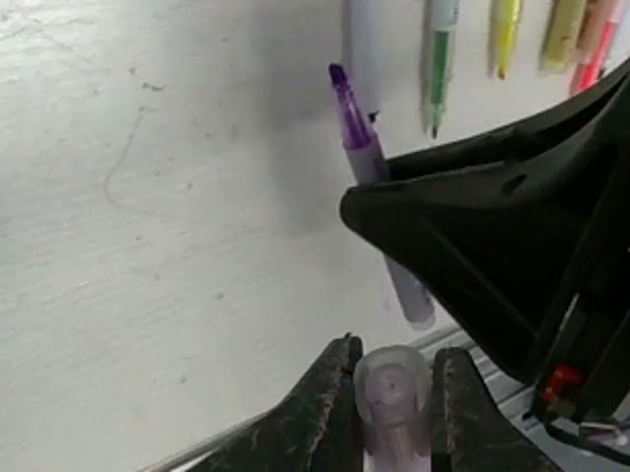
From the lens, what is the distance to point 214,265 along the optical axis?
302mm

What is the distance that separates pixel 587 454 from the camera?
20.62 inches

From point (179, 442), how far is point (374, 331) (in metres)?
0.098

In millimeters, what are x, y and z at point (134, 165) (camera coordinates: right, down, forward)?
(-56, -22, 266)

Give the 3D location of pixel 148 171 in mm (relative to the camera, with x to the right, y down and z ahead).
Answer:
(-52, -20, 270)

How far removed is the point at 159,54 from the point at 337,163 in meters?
0.085

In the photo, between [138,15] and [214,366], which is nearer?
[138,15]

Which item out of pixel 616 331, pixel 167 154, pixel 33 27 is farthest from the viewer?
pixel 167 154

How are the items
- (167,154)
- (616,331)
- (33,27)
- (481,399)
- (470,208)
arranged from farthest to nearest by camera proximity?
1. (167,154)
2. (33,27)
3. (470,208)
4. (616,331)
5. (481,399)

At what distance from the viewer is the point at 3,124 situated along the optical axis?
238 millimetres

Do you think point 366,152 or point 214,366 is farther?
point 214,366

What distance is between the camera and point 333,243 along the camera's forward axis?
1.082ft

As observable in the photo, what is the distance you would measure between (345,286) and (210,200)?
8.3 cm

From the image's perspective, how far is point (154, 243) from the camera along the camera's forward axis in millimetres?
283

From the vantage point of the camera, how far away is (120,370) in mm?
301

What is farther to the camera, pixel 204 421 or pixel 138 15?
pixel 204 421

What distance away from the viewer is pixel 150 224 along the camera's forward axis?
0.916 ft

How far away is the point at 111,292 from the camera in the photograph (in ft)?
0.930

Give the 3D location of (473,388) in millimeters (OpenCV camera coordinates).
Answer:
(23, 22, 114)

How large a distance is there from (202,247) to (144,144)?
0.153ft

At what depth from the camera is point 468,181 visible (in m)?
0.212

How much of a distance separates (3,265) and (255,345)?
10.9cm

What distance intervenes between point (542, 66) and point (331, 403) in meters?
0.278
